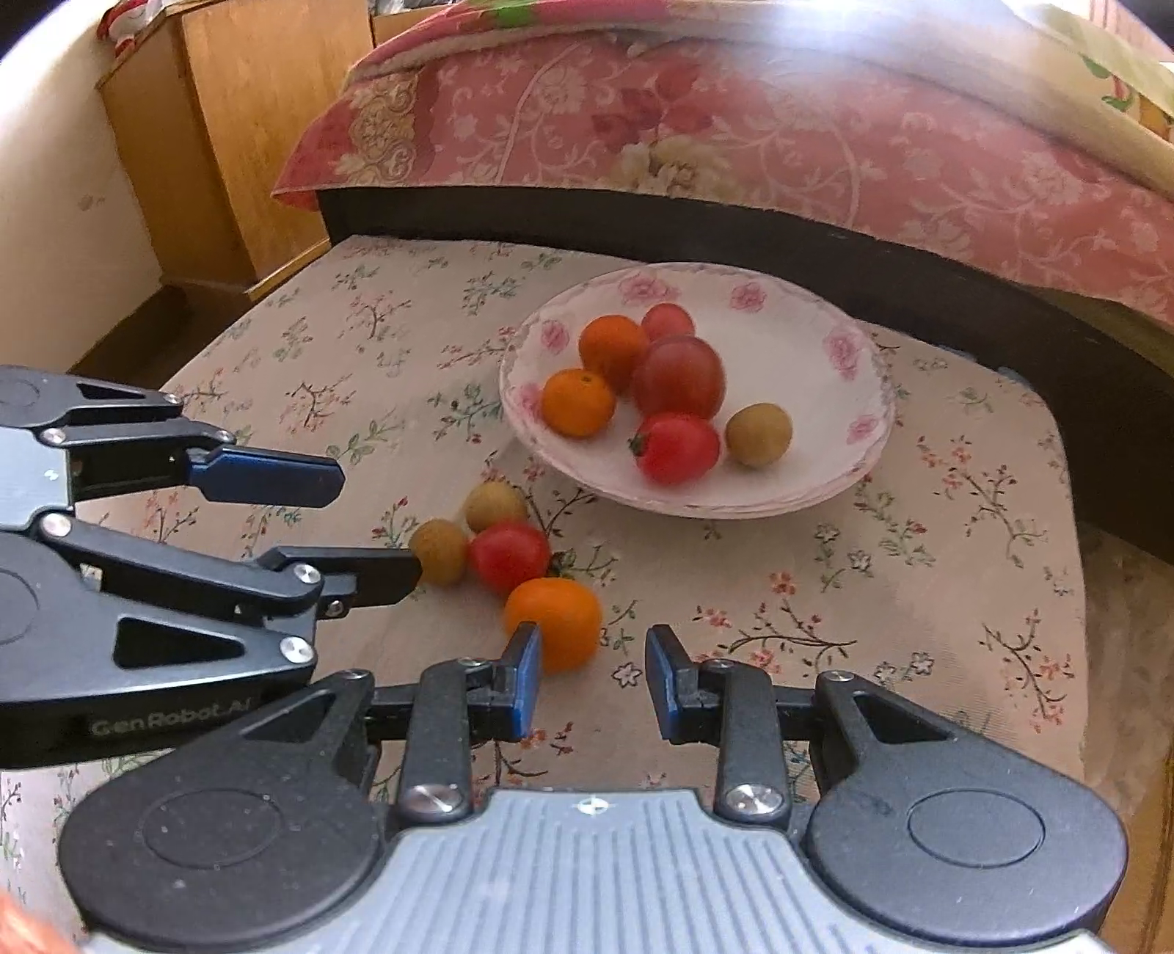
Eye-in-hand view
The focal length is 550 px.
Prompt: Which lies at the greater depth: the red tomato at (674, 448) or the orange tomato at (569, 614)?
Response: red tomato

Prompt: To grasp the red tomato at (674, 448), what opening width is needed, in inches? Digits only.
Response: 1.3

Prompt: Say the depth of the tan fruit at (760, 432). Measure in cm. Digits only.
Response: 21.5

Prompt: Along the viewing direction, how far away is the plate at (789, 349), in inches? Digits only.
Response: 10.6

